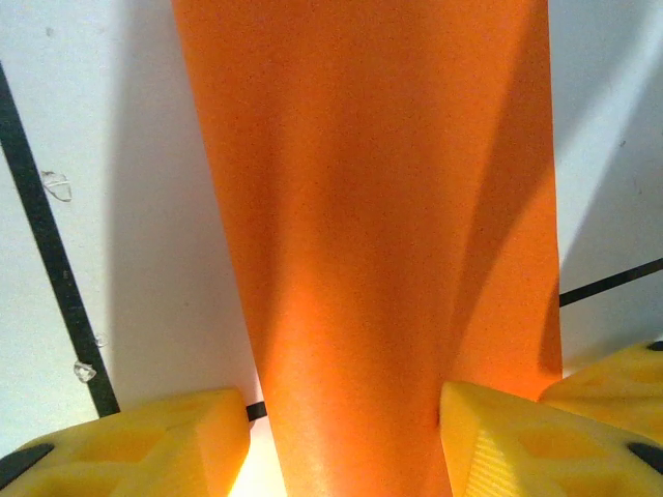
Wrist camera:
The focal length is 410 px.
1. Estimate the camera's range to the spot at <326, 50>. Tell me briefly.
The spot at <326, 50> appears at a camera distance of 3.2 in.
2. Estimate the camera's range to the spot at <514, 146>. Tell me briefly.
The spot at <514, 146> appears at a camera distance of 4.0 in.
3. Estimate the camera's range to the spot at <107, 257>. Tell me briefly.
The spot at <107, 257> appears at a camera distance of 3.0 in.
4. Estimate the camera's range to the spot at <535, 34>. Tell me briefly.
The spot at <535, 34> appears at a camera distance of 3.9 in.
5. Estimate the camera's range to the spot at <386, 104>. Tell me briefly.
The spot at <386, 104> appears at a camera distance of 3.4 in.
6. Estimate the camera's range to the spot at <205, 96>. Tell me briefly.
The spot at <205, 96> appears at a camera distance of 3.0 in.
